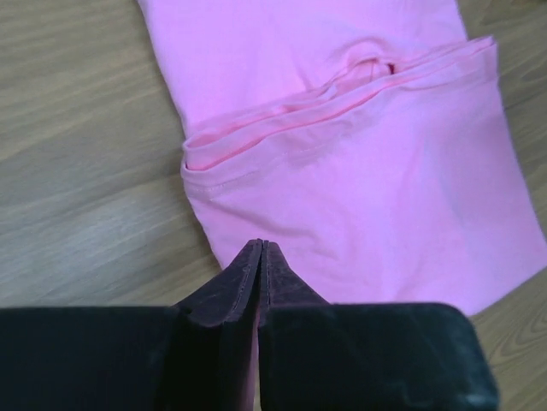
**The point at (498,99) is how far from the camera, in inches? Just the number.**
10.9

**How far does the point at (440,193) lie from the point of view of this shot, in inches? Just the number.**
10.1

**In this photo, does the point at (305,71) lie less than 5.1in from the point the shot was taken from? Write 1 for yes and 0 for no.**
0

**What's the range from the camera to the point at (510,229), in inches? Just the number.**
11.0

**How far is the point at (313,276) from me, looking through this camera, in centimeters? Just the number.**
22.6

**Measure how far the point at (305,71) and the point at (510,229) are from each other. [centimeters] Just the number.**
21.7

